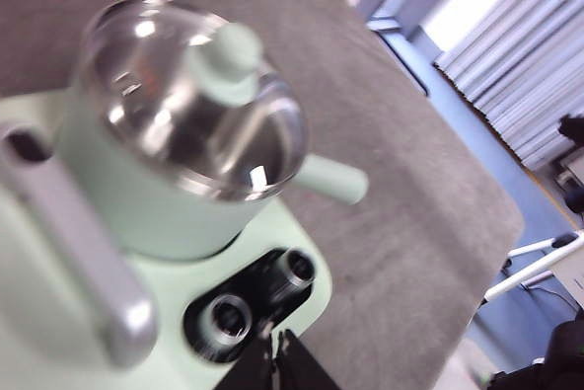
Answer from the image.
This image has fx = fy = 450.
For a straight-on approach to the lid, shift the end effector 60 mm left and 65 mm up.
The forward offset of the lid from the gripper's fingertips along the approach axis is 187 mm.
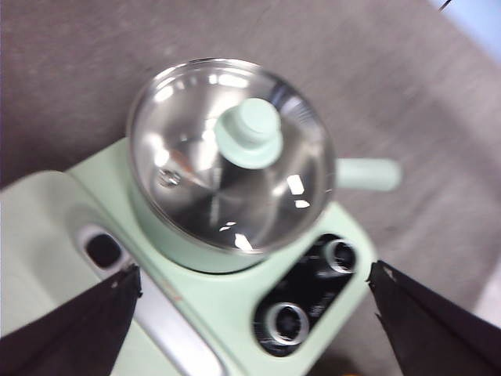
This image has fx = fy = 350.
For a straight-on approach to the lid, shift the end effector 17 mm left and 10 mm up.
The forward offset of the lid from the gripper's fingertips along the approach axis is 126 mm.
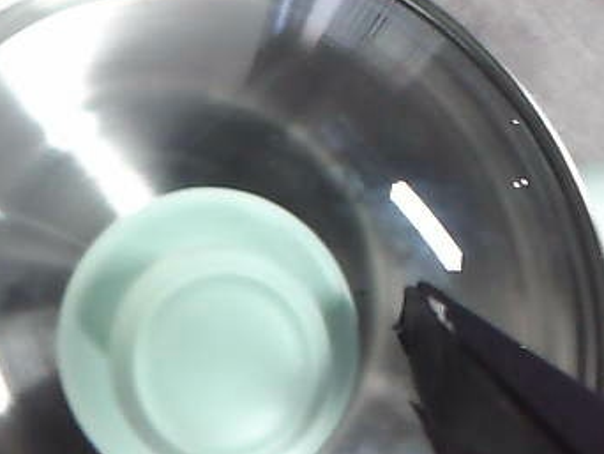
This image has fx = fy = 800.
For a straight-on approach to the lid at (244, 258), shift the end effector 6 mm right and 13 mm up.
